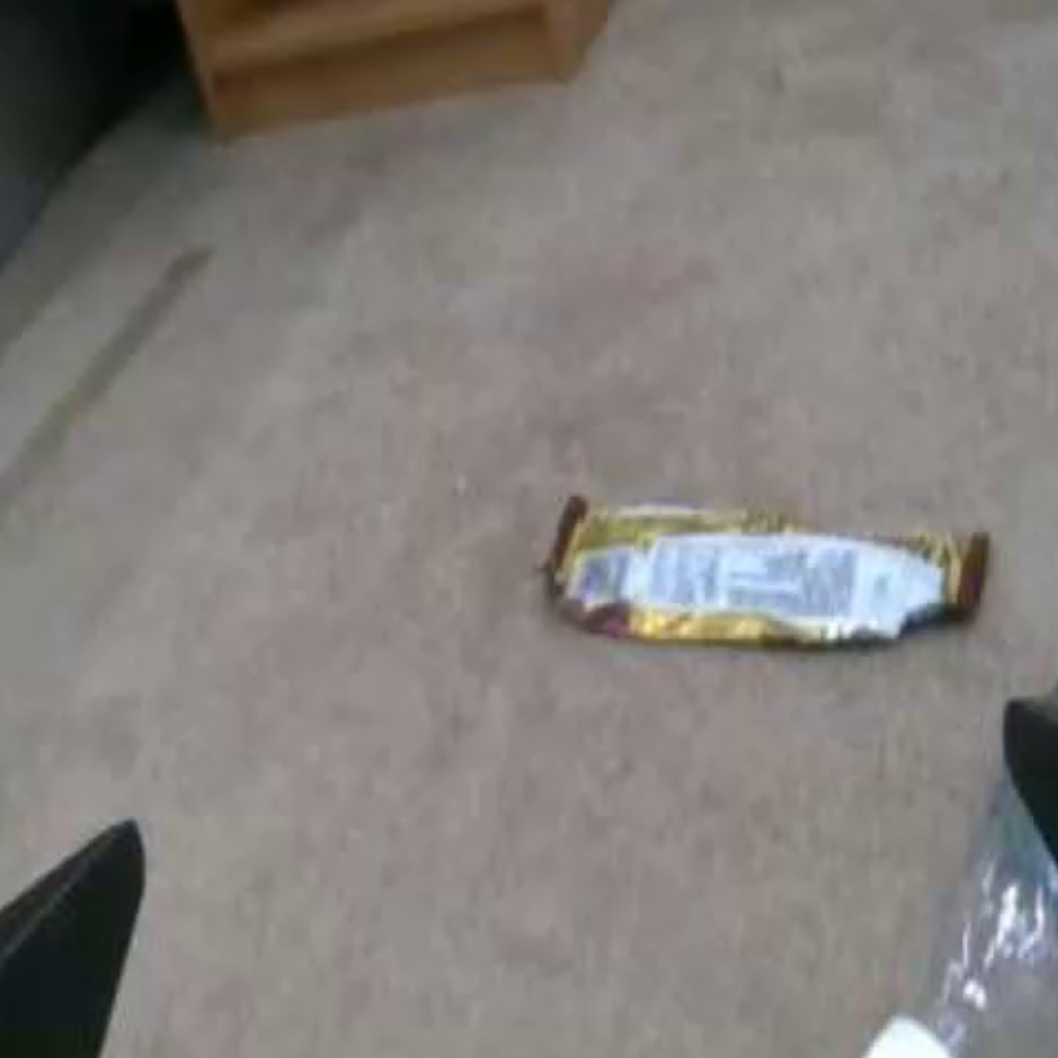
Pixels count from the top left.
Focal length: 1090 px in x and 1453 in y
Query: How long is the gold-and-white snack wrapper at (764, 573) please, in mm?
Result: My estimate is 198 millimeters.
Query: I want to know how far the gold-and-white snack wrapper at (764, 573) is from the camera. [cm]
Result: Maybe 49.0 centimeters.
